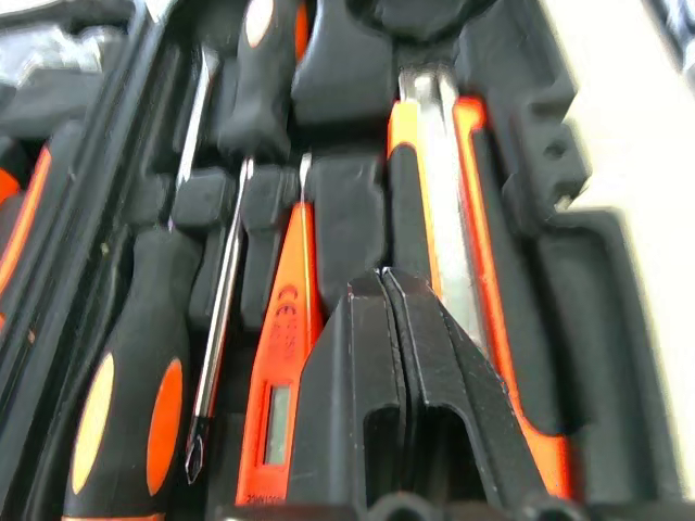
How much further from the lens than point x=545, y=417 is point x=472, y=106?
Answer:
42 millimeters
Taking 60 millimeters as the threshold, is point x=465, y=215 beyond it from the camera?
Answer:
yes
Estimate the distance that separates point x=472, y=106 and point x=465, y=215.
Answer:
38 millimeters
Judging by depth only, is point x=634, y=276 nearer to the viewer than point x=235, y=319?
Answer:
yes
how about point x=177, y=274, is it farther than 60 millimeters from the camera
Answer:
yes
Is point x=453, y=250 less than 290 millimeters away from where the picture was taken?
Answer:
yes
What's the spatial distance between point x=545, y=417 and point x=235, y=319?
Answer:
83 millimeters
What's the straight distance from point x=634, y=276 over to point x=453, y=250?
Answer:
44 millimeters
